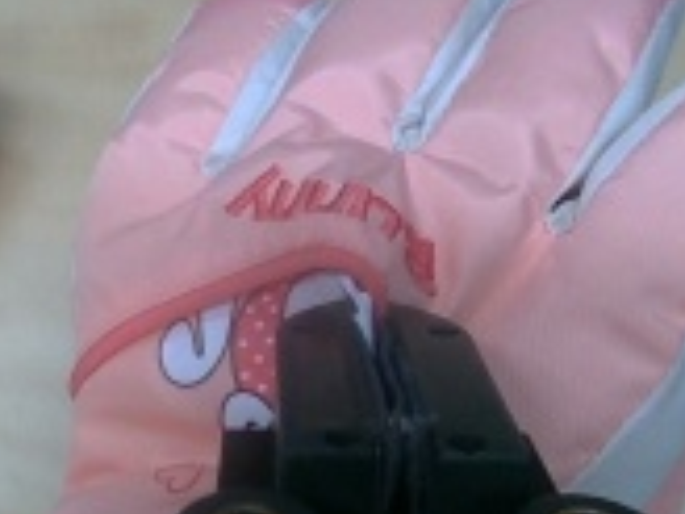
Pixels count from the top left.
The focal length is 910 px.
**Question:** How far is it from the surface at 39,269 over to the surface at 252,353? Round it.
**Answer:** approximately 10 centimeters

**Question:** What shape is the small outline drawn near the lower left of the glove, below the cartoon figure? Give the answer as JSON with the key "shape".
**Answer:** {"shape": "heart"}

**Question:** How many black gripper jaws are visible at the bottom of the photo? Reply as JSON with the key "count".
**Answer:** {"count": 2}

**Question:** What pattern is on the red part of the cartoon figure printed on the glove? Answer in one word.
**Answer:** dots

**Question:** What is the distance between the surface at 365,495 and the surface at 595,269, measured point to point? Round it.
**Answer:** approximately 6 centimeters

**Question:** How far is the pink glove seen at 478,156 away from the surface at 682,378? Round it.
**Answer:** approximately 4 centimeters

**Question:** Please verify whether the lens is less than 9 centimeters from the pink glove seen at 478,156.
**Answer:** nope

